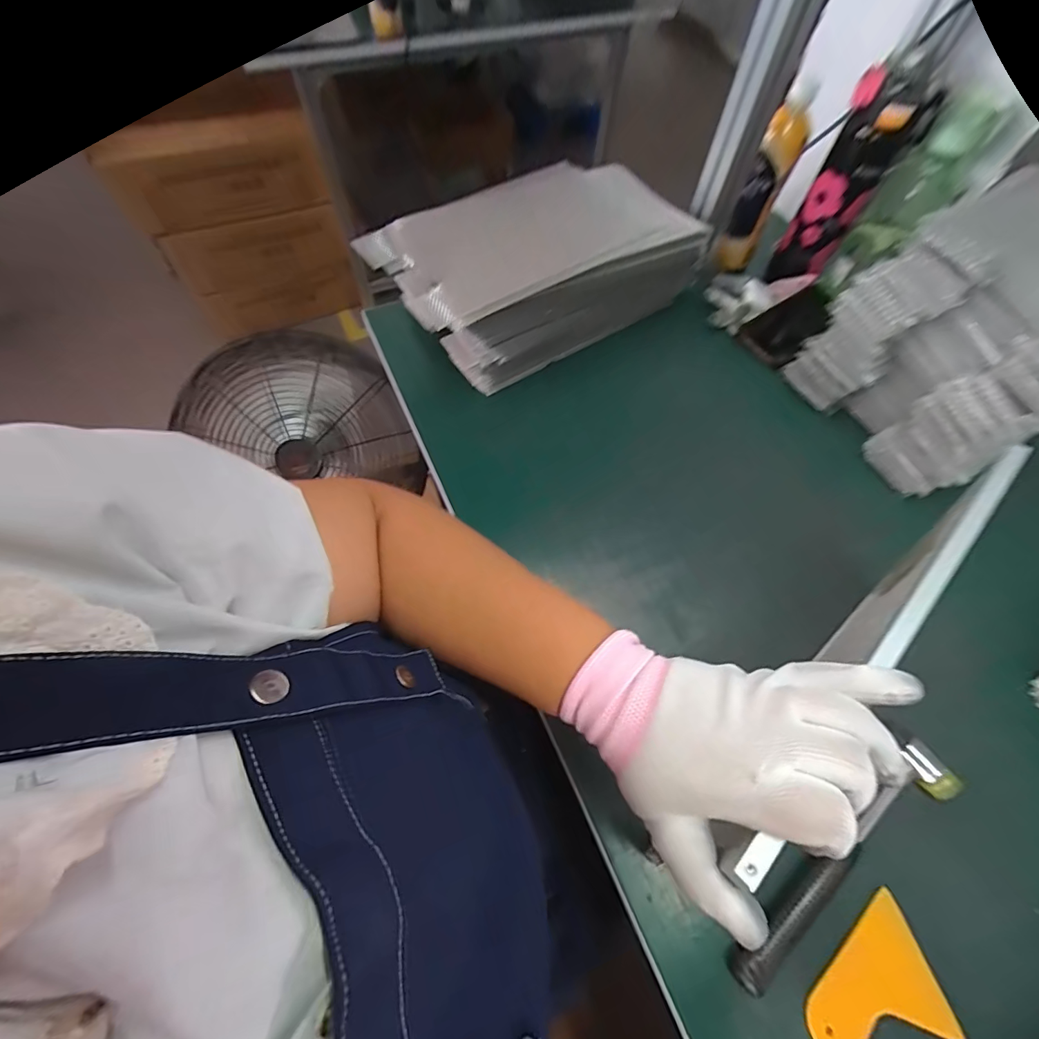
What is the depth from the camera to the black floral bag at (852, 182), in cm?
60.4
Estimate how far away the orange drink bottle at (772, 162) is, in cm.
64.3
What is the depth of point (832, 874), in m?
0.34
